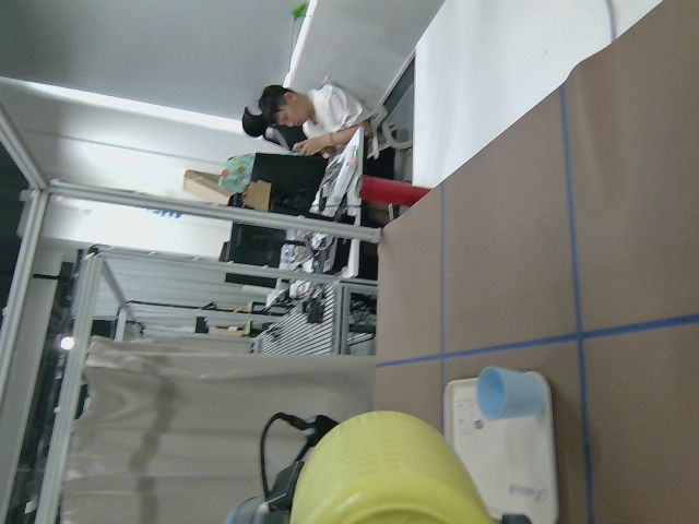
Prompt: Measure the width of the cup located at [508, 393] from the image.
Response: Around 6.6 centimeters

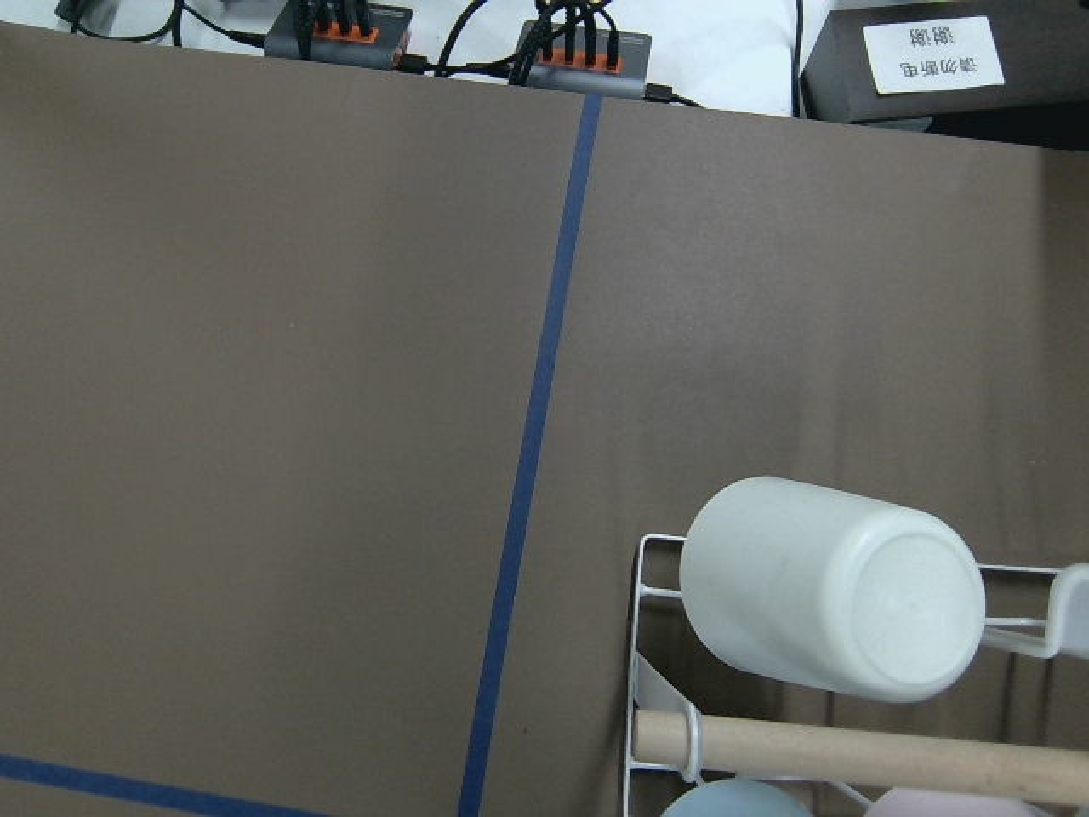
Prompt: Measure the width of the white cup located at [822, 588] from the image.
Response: Around 6.1 centimeters

